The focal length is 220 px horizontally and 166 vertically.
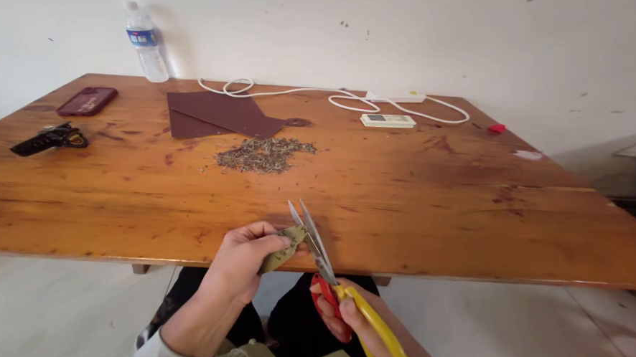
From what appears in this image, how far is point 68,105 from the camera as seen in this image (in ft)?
1.305

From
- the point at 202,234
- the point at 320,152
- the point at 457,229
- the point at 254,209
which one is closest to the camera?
the point at 202,234

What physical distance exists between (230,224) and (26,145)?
39.7 cm

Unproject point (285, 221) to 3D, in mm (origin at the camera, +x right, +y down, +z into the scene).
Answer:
(-49, 83, 326)

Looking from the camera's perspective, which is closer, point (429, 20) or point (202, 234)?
point (202, 234)

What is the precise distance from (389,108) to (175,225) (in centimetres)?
63.9

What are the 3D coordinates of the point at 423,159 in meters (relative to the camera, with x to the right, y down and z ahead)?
(0.205, -0.051, 0.512)

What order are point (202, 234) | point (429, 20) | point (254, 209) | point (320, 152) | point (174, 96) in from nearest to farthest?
point (202, 234), point (254, 209), point (320, 152), point (174, 96), point (429, 20)

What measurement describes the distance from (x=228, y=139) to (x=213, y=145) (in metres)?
0.036

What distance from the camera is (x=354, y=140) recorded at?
0.519 m

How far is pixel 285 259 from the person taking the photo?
244mm

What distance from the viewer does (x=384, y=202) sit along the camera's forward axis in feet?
1.317

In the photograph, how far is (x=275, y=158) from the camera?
1.376ft

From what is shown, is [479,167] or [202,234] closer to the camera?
[202,234]

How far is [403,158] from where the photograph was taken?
1.647 ft

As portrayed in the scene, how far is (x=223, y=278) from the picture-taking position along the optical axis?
0.617 feet

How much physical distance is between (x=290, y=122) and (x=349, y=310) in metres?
0.465

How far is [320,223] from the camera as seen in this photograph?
1.111ft

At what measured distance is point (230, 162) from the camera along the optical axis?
389mm

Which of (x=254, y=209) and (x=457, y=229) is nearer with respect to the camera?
(x=254, y=209)

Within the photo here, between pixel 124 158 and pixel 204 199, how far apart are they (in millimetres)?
201

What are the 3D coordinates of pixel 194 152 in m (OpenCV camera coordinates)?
(-0.235, -0.067, 0.389)

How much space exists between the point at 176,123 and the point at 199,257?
0.380 m
